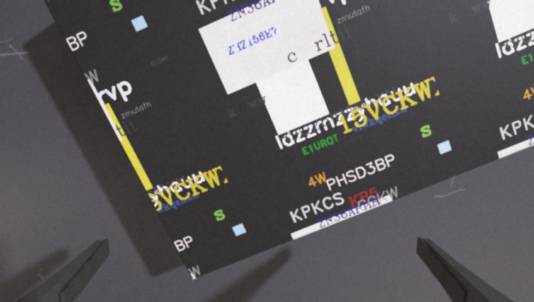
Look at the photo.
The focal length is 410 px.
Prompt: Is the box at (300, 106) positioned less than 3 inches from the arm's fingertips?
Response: yes

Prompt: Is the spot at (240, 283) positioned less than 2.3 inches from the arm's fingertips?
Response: no

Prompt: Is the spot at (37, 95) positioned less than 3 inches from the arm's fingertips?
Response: no

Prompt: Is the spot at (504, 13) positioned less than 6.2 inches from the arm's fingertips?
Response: yes

